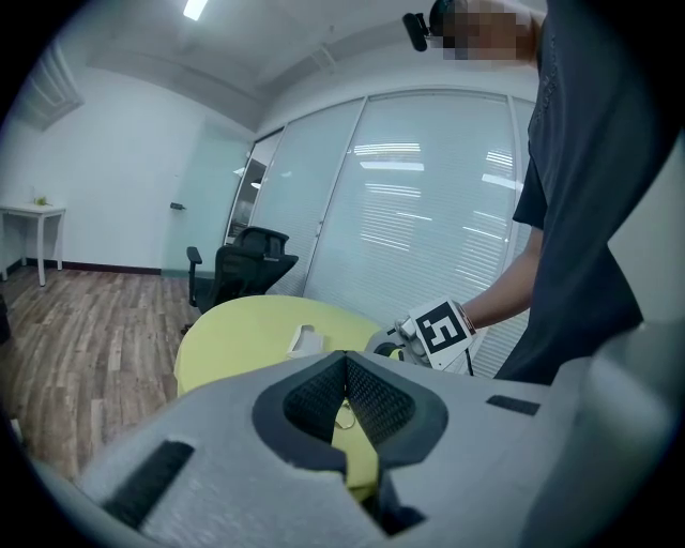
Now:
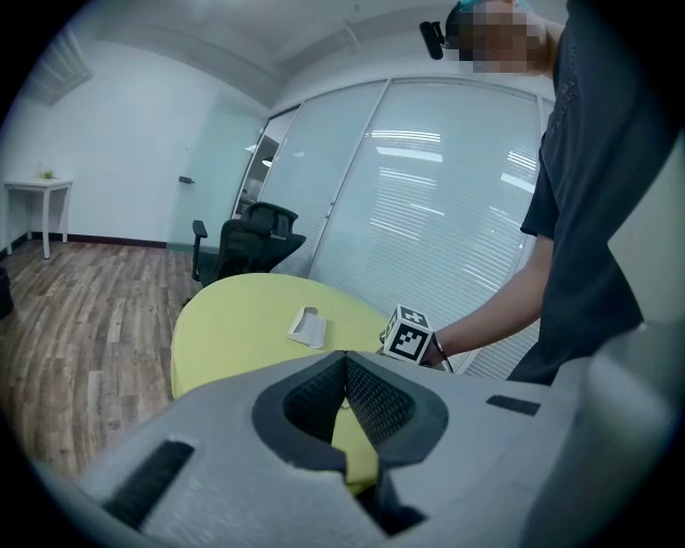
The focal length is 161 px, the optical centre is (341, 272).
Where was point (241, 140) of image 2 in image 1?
[229, 164]
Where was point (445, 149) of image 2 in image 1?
[426, 157]
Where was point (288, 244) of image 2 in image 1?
[281, 265]
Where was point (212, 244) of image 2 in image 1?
[207, 269]
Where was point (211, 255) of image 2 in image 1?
[207, 280]
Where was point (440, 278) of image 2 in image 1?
[431, 285]
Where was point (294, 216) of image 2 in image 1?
[286, 238]
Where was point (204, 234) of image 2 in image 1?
[199, 261]
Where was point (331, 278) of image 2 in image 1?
[326, 295]
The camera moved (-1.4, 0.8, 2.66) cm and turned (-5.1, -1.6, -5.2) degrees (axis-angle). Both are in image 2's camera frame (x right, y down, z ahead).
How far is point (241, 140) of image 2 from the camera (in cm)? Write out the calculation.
In image 1: (229, 164)
Lens distortion: too large to triangulate
Estimated depth: about 175.3 cm
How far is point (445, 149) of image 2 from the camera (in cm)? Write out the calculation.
In image 1: (426, 157)
Lens distortion: too large to triangulate
Estimated depth: about 66.8 cm
